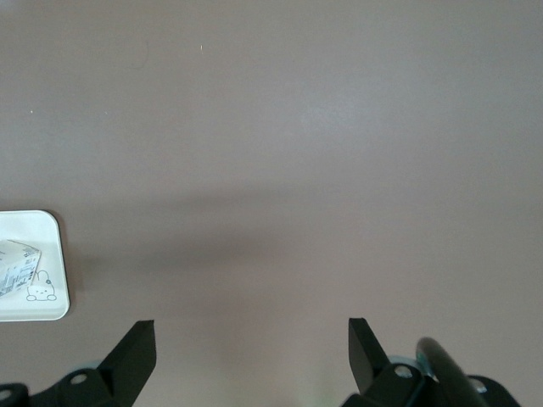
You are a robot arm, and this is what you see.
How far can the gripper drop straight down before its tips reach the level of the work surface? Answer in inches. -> The tips are 17.1 inches up.
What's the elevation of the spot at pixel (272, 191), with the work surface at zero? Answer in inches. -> Its height is 0.0 inches.
